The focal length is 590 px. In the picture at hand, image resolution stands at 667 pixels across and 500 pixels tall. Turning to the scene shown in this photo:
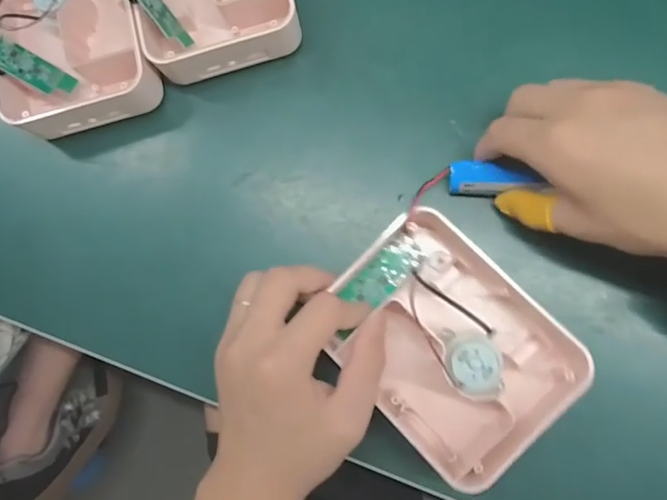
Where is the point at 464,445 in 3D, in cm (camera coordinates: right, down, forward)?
(7.4, 11.0, 34.7)

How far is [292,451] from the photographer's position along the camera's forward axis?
308 mm

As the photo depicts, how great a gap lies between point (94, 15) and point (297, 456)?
1.050ft

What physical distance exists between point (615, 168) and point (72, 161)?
341mm

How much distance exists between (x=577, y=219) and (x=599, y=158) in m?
0.039

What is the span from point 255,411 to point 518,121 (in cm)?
20.1

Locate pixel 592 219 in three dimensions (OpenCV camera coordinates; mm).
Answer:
(126, -16, 294)

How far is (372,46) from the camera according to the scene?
1.638 ft

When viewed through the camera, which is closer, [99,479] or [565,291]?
[565,291]

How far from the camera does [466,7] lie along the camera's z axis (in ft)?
1.579

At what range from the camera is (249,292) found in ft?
1.089

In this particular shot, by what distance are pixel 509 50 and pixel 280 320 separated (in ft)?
1.022

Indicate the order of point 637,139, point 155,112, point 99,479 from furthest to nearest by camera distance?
1. point 99,479
2. point 155,112
3. point 637,139

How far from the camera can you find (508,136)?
12.15 inches

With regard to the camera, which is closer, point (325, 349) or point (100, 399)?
point (325, 349)

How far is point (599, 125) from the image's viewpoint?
27.8 cm

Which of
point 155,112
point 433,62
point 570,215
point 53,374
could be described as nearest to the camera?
point 570,215

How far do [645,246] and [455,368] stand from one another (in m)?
0.111

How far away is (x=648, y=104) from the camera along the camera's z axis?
0.279 meters

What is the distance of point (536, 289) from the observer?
371 millimetres

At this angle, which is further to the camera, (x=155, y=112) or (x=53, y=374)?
(x=53, y=374)

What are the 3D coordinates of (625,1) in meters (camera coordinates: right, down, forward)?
(0.212, -0.181, 0.427)

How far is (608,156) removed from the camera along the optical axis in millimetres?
273
